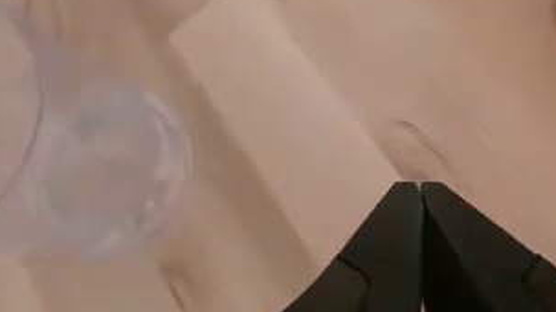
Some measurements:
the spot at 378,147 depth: 8.2 inches
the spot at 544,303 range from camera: 2.4 inches
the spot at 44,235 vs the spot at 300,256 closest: the spot at 300,256
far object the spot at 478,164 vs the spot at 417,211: the spot at 478,164
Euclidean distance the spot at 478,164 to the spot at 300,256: 2.7 inches
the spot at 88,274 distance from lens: 9.5 inches
